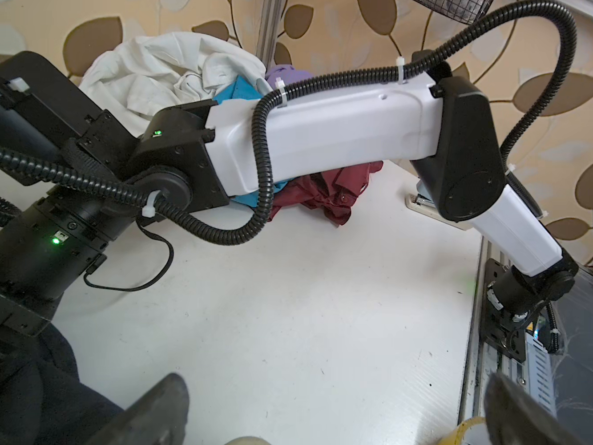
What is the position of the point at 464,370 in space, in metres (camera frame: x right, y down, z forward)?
(0.230, 0.189, 0.379)

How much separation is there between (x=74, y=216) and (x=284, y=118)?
0.512ft

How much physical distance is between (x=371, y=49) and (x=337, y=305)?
595 millimetres

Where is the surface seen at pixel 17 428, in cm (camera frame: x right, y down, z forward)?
(-18.6, 13.1, 23.2)

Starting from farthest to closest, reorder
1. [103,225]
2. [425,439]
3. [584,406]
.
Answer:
[584,406] > [425,439] > [103,225]

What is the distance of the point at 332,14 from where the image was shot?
0.716 metres

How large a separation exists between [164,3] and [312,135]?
1.787ft

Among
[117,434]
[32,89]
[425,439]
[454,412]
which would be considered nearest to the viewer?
[117,434]

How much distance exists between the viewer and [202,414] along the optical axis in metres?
0.289

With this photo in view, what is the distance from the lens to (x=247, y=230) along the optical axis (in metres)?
0.198

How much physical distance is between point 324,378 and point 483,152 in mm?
269

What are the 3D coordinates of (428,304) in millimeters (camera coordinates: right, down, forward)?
(206, 119, 437)

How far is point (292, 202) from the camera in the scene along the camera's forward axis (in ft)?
1.669

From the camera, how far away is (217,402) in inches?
11.68

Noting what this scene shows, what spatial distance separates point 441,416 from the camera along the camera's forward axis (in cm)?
32.8

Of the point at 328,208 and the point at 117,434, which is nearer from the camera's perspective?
the point at 117,434

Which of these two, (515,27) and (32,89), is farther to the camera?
(515,27)

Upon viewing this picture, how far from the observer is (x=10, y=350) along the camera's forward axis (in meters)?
0.218

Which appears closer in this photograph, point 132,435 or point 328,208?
point 132,435

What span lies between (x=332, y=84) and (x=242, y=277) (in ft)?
0.860

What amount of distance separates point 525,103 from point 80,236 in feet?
2.505

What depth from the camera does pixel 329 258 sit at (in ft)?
1.491

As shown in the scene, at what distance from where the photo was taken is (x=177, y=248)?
40.6cm
